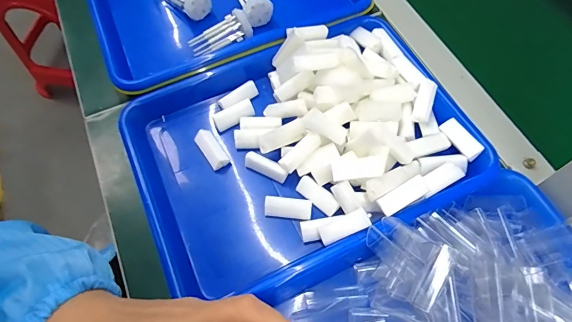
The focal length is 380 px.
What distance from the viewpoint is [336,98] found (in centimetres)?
38.4

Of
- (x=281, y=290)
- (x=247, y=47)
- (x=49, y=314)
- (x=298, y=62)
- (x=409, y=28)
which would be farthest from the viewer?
(x=409, y=28)

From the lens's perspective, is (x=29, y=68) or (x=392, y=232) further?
(x=29, y=68)

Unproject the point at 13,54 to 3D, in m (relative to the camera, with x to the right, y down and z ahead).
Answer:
(-0.874, -0.342, 1.211)

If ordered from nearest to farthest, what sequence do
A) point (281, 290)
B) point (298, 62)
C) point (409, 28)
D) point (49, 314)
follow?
point (49, 314) < point (281, 290) < point (298, 62) < point (409, 28)

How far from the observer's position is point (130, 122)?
0.410 metres

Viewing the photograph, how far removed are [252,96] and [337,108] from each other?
0.348 ft

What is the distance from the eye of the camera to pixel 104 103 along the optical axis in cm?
44.0

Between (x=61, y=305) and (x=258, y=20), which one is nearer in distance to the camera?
(x=61, y=305)

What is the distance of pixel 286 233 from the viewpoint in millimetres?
367

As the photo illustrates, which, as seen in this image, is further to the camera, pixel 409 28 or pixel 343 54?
pixel 409 28

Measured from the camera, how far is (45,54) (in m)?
1.207

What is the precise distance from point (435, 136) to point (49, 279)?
0.358 m

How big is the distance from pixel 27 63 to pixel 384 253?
4.295 feet

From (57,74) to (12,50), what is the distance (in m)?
0.140

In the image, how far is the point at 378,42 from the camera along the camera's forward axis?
1.425 ft

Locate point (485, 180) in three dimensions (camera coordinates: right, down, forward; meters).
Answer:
(0.191, 0.018, 0.359)

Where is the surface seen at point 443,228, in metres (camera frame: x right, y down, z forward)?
(0.145, 0.062, 0.344)

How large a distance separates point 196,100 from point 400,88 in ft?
0.752

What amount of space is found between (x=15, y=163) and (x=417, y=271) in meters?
1.309

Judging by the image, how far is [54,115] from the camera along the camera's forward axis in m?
1.265

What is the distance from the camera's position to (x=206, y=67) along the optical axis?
430 mm

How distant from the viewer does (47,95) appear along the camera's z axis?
4.118ft
